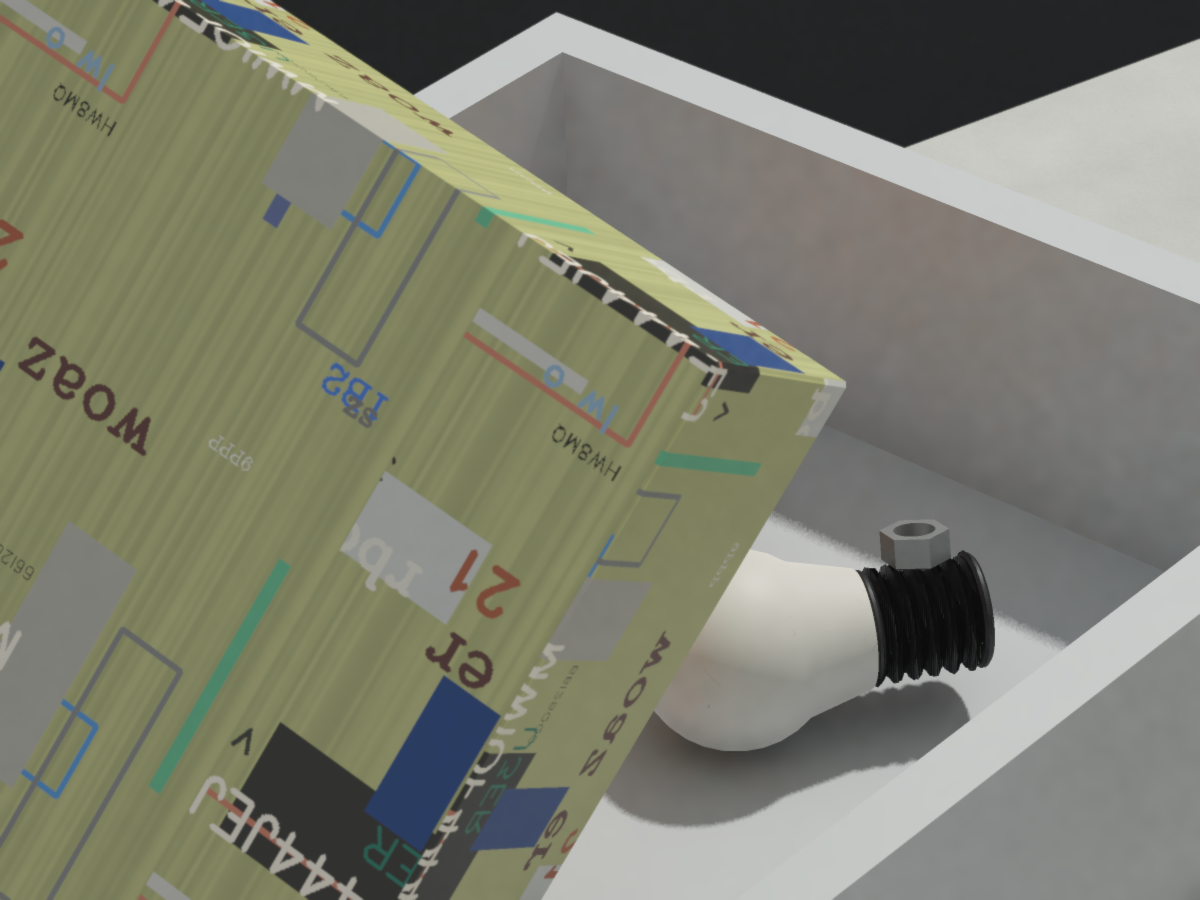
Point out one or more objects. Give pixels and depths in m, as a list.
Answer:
- nut (915,544): 1.118 m

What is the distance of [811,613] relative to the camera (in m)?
1.108

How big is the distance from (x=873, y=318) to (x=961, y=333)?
0.026 m

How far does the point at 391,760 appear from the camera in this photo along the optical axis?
0.881 metres

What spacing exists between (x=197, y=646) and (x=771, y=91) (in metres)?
0.774

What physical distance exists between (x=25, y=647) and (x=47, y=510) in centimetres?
2.4

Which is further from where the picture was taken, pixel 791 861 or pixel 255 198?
pixel 791 861

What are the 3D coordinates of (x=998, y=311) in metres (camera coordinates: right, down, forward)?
(0.088, -0.031, 1.177)

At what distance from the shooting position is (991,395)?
46.85 inches

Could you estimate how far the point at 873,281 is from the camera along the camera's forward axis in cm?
119.9

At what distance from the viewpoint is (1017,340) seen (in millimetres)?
1177

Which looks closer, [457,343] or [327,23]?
[457,343]

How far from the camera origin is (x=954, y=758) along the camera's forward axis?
3.286 ft

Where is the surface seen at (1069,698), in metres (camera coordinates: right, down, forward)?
(0.090, 0.048, 1.017)

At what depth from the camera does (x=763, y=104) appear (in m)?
1.212

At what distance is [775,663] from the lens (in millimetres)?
1101

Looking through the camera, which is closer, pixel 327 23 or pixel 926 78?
pixel 327 23

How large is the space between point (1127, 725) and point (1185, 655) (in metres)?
0.020
